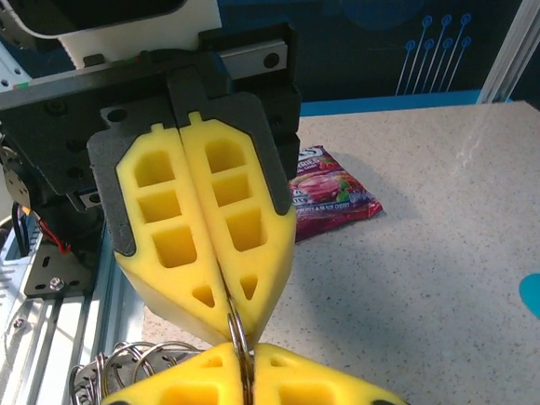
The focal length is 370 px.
Q1. Where does the red snack packet sit laterally compared with the fingertips?
A1. Right 106 millimetres.

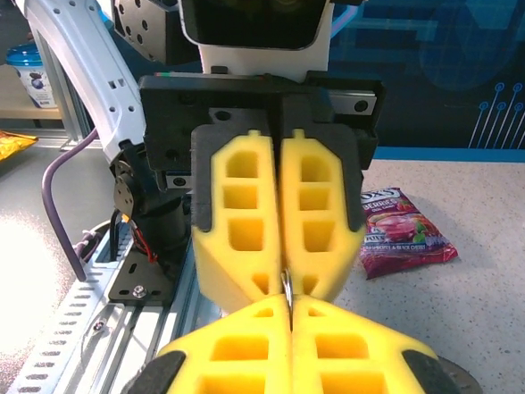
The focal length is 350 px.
Q2. Where does the red snack packet sit laterally compared with the fingertips?
A2. Right 143 millimetres.

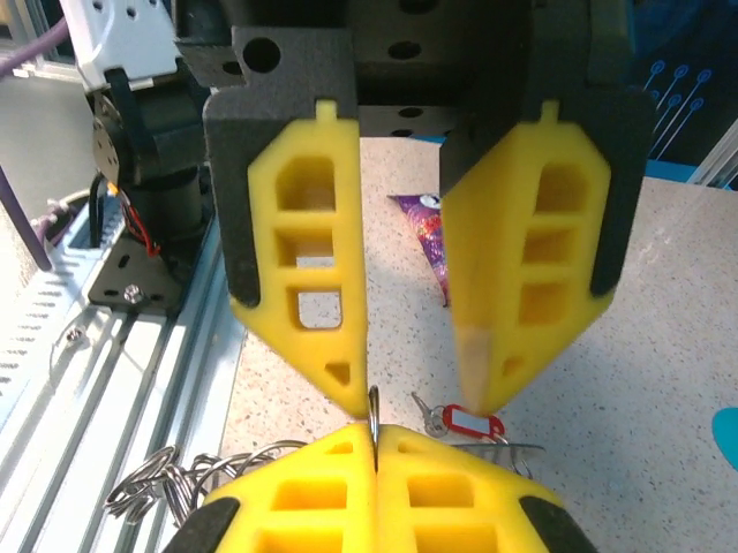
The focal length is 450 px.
Q3. Where does the red key sit laterally compared with the fingertips?
A3. Right 64 millimetres.

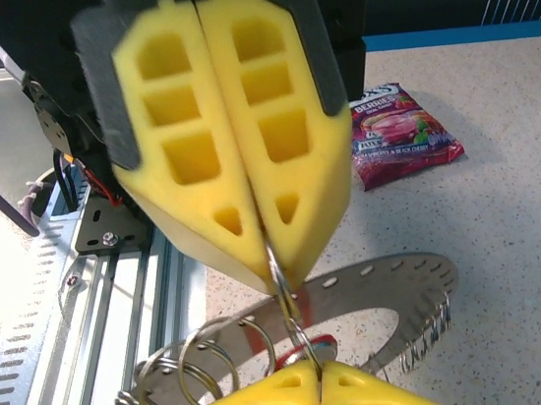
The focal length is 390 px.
Q4. Where does the red snack packet sit laterally compared with the fingertips?
A4. Right 91 millimetres.

